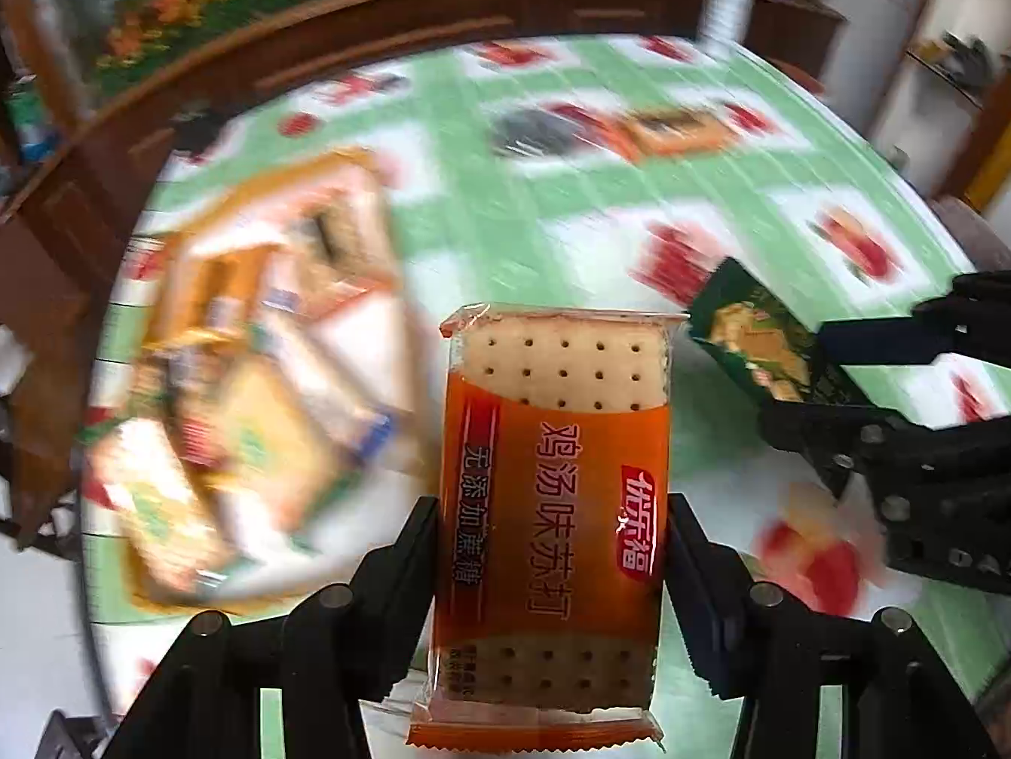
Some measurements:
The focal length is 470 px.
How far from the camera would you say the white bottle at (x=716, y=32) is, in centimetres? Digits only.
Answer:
45.0
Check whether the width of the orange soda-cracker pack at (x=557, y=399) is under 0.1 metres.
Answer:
yes
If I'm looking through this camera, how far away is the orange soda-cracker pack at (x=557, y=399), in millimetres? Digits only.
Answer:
106
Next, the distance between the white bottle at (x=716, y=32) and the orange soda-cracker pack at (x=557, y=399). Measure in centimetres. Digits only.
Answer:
61.8
